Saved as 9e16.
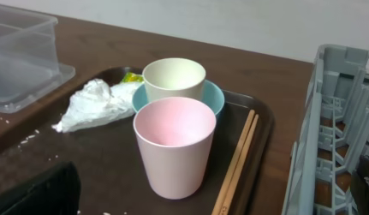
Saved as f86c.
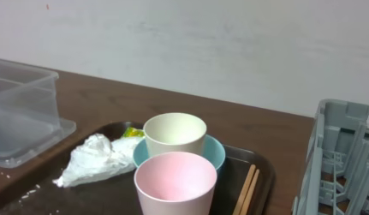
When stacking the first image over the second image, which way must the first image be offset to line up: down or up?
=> Down
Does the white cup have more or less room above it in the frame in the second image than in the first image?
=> More
